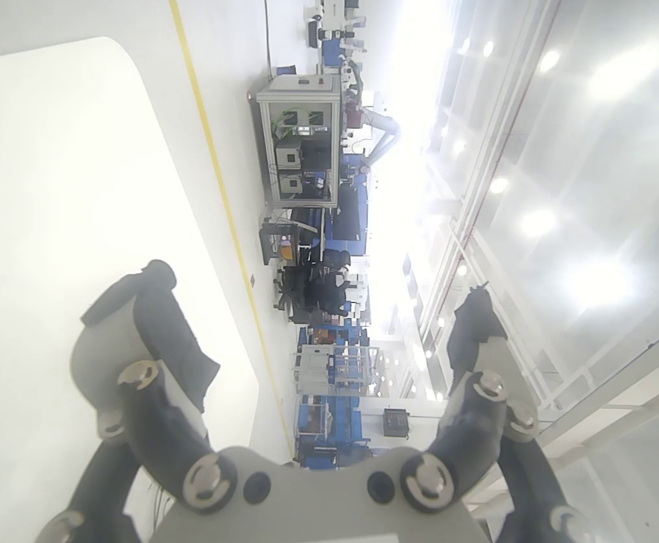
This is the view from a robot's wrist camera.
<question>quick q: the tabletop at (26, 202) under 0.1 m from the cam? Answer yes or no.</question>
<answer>No</answer>
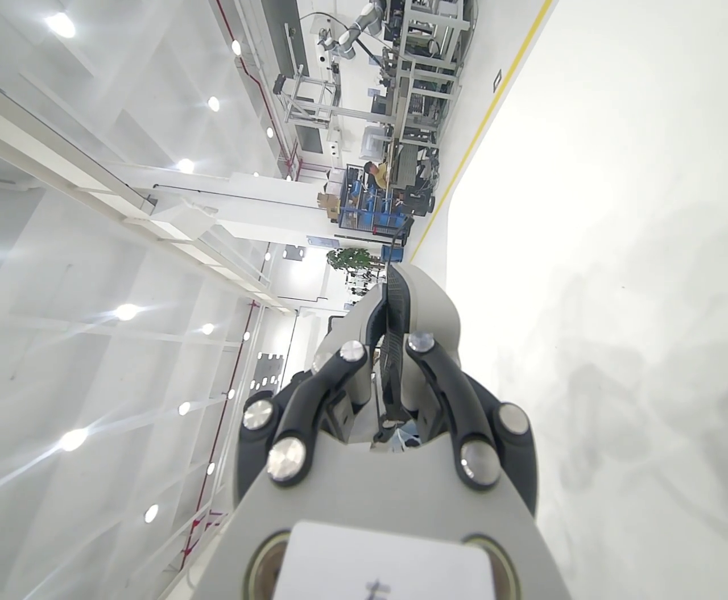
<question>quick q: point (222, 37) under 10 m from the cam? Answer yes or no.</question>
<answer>Yes</answer>
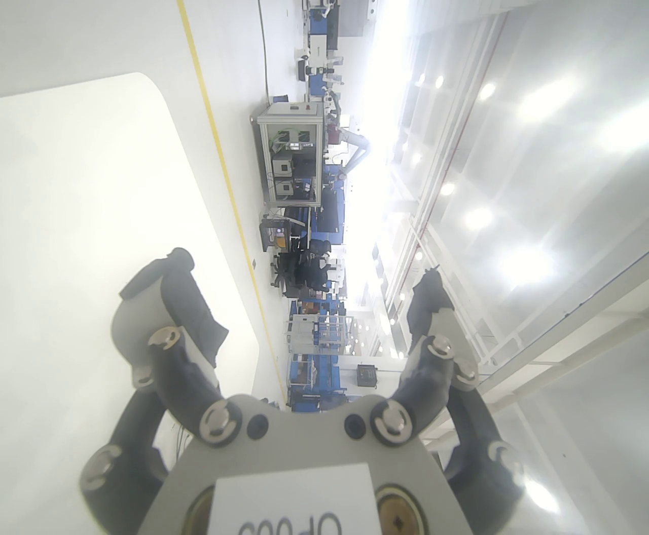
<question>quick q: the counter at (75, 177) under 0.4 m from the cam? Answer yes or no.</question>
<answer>Yes</answer>
